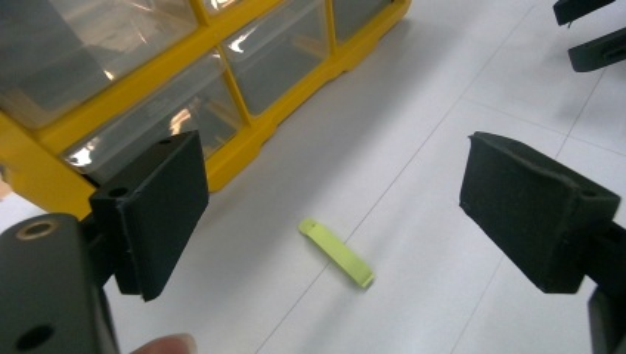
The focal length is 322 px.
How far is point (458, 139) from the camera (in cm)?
27.8
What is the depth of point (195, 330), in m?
0.21
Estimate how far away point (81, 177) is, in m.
0.19
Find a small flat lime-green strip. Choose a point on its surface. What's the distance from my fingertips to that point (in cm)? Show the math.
Where the fingertips would meet: at (326, 163), depth: about 10.8 cm
Small flat lime-green strip: at (337, 253), depth: about 22.3 cm
Forward = object depth - fingertip depth = 22.3 - 10.8 = 11.5 cm
Right of the fingertips: about 1.2 cm
Down from the fingertips: about 5.7 cm
Straight-line distance = sqrt(forward^2 + right^2 + down^2) = sqrt(11.5^2 + 1.2^2 + 5.7^2) = 12.9 cm
